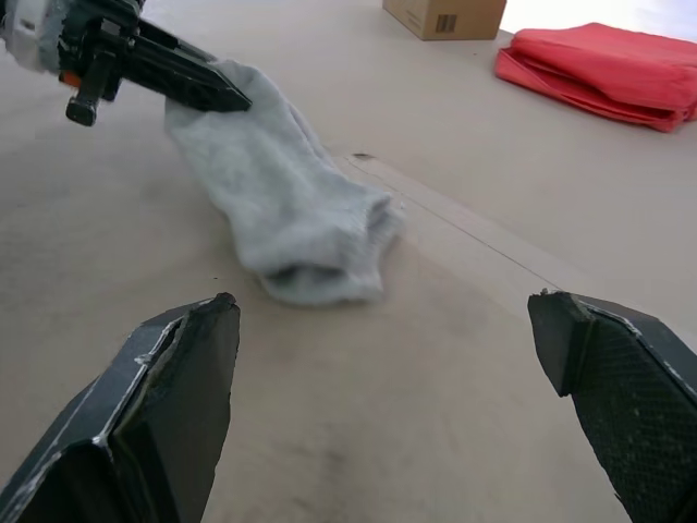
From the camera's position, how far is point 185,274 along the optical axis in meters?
0.219

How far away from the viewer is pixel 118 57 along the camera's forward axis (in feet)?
0.739

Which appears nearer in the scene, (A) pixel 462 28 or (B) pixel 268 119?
(B) pixel 268 119

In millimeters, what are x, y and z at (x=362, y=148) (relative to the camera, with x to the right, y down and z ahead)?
(11, -82, 317)

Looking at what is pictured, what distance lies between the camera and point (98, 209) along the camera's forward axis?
9.89 inches

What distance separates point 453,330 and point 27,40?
259 millimetres

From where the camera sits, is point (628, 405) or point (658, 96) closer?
point (628, 405)

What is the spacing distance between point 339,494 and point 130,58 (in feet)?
0.776

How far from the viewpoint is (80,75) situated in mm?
227

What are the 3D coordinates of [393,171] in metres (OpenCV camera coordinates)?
(0.032, -0.061, 0.299)

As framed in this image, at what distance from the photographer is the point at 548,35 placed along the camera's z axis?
19.46 inches

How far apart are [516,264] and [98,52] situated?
9.97 inches

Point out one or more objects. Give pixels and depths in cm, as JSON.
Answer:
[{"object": "socks", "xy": [294, 196], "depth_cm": 22.3}]

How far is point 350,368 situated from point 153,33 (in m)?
0.217

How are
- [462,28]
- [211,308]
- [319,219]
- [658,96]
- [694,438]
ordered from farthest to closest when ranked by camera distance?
[462,28] → [658,96] → [319,219] → [211,308] → [694,438]

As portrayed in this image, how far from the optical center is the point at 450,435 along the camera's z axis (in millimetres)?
161

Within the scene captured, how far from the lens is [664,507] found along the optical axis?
0.207 feet

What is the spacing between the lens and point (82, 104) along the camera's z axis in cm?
21.1
